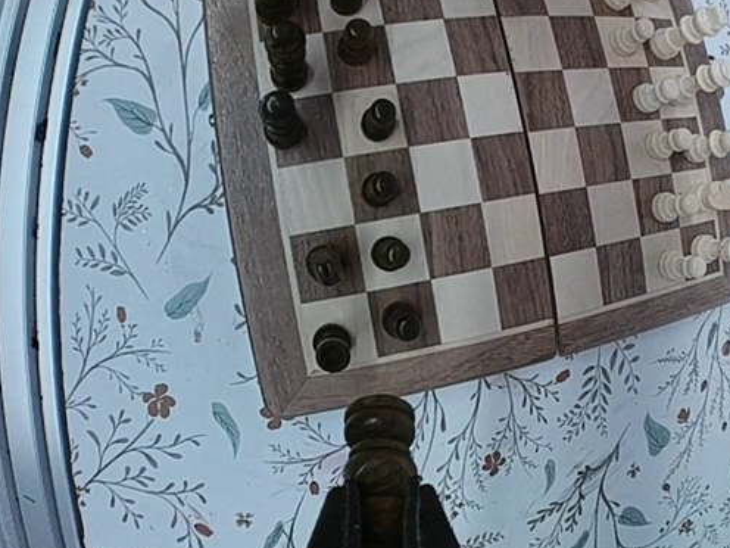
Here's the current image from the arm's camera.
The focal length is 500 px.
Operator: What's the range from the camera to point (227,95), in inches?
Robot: Depth: 8.4in.
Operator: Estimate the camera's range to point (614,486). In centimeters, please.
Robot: About 27.4cm from the camera.
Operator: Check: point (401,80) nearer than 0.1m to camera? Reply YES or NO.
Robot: NO
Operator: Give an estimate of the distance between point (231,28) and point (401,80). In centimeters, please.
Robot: Somewhere around 8.4cm.
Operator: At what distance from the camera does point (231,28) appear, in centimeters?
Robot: Looks like 21.1cm.
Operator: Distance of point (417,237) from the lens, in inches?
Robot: 8.9in or so.
